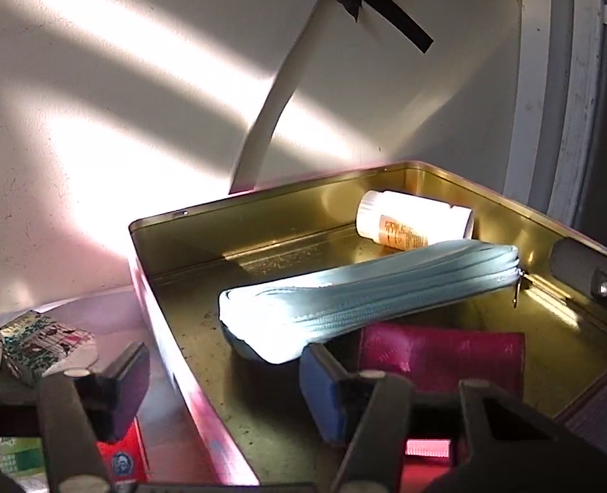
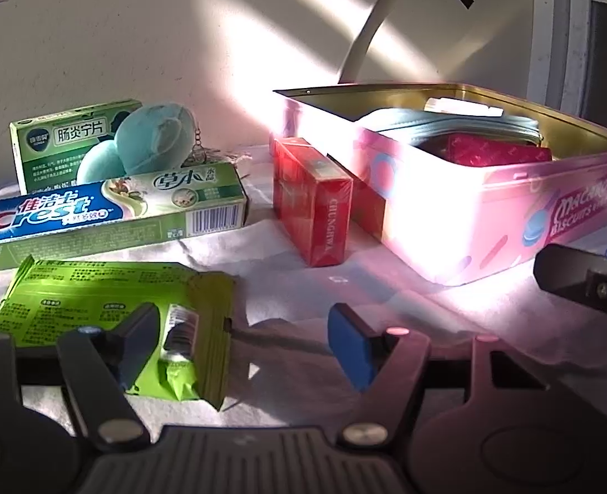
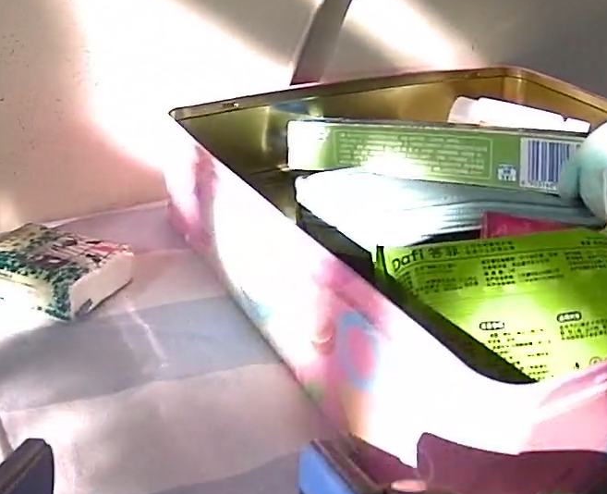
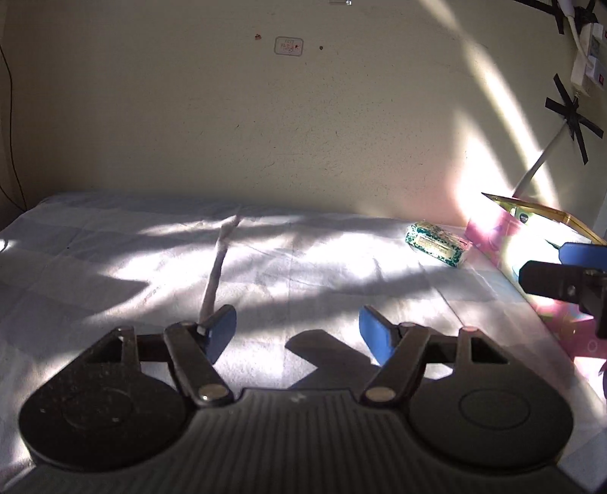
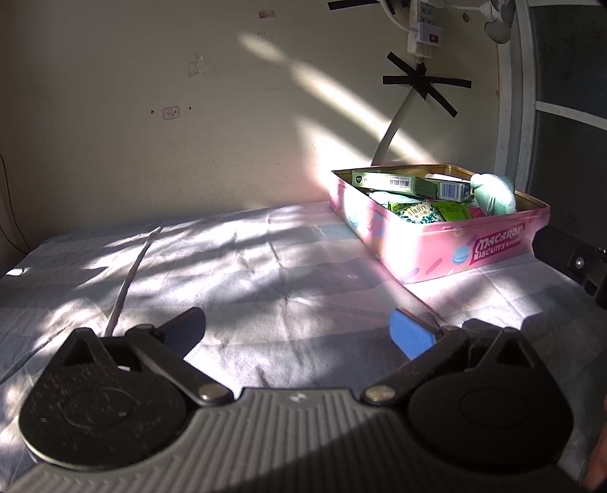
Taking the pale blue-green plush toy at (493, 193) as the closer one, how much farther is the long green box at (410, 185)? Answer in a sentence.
The distance from the camera to the long green box at (410, 185) exceeds that to the pale blue-green plush toy at (493, 193) by 0.082 m.

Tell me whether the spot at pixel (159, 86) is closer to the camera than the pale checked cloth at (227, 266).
no

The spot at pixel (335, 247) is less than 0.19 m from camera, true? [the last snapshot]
no

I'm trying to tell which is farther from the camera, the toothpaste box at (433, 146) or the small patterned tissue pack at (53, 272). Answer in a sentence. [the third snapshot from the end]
Between the toothpaste box at (433, 146) and the small patterned tissue pack at (53, 272), the object deeper in the scene is the toothpaste box.

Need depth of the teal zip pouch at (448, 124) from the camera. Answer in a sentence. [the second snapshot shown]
The teal zip pouch at (448, 124) is at a depth of 0.327 m.

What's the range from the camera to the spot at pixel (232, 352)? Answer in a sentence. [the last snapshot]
Measured from the camera, the spot at pixel (232, 352) is 0.231 m away.

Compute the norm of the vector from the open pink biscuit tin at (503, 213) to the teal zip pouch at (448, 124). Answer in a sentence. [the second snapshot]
Going straight from the open pink biscuit tin at (503, 213) to the teal zip pouch at (448, 124) covers 0.137 m.

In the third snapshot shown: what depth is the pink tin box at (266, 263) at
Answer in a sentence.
The camera sees the pink tin box at (266, 263) at a depth of 0.295 m.

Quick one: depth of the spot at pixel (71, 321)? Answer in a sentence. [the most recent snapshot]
The estimated depth of the spot at pixel (71, 321) from the camera is 0.258 m.

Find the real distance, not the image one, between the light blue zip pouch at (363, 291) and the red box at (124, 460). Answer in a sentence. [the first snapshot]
In the real scene, the light blue zip pouch at (363, 291) and the red box at (124, 460) are separated by 0.157 m, point to point.

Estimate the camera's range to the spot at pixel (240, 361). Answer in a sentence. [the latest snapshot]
Measured from the camera, the spot at pixel (240, 361) is 0.221 m away.

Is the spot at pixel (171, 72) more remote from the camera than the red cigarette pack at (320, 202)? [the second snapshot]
yes

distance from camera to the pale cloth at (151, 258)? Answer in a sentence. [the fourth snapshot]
Relative to the camera, the pale cloth at (151, 258) sits at a depth of 0.247 m.

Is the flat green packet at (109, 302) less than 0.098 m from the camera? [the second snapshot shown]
no

